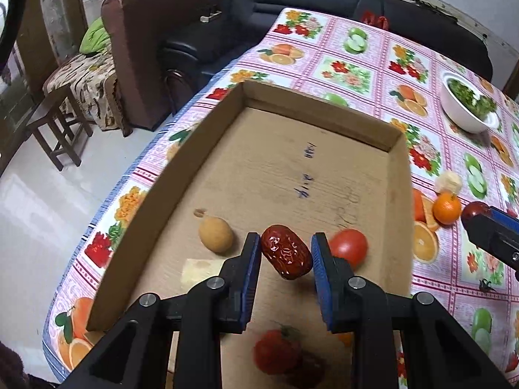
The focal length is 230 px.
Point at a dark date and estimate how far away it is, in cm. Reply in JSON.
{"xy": [285, 251], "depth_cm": 11.2}
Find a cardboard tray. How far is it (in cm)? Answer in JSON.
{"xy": [242, 167], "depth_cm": 22.5}
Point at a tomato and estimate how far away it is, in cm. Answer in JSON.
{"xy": [349, 244], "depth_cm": 16.0}
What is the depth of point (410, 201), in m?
0.186
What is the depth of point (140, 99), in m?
1.073
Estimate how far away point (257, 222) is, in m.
0.193
